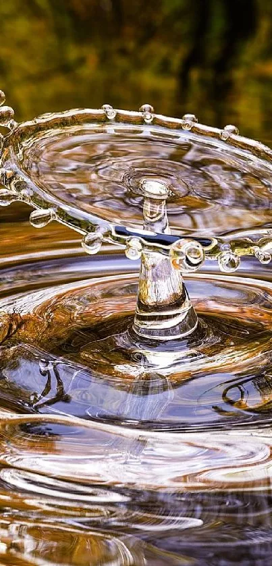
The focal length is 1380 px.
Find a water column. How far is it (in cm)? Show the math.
Pixel: (162, 275)
Opposite edges: (157, 181), (167, 338)
Size in the image = √((167 − 157)² + (338 − 181)²) = 157 px
True size ≈ 2.3 cm
Distance from the camera = focal length × true size / size in the image = 1380 × 2.3 / 157 = 20.2 cm
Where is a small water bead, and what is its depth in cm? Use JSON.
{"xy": [187, 255], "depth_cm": 17.4}
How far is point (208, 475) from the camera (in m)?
0.164
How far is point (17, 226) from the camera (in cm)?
25.4
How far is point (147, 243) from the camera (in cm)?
17.6
